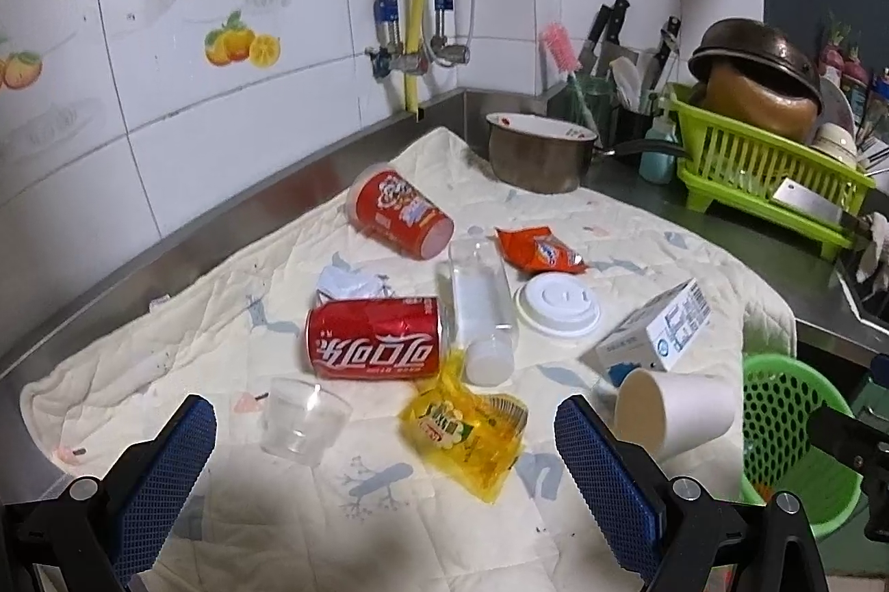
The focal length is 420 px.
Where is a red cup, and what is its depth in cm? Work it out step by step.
Pixel: (400, 211)
Edges: (355, 181), (439, 255)
Span in the image = √((439 − 355)² + (255 − 181)²) = 112 px
True span ≈ 13.4 cm
Depth = focal length × true span ÷ span in the image = 420 × 13.4 ÷ 112 = 50.2 cm
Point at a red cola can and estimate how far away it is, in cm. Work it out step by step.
Pixel: (374, 345)
Edges: (304, 340), (439, 338)
Span in the image = √((439 − 304)² + (340 − 338)²) = 135 px
True span ≈ 10.5 cm
Depth = focal length × true span ÷ span in the image = 420 × 10.5 ÷ 135 = 32.7 cm
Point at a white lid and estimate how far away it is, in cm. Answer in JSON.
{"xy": [561, 303], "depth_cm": 38.6}
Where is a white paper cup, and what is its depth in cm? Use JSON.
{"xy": [675, 410], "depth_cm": 22.3}
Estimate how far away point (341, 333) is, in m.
0.323
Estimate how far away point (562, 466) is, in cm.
26.8
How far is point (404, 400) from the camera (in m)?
0.334
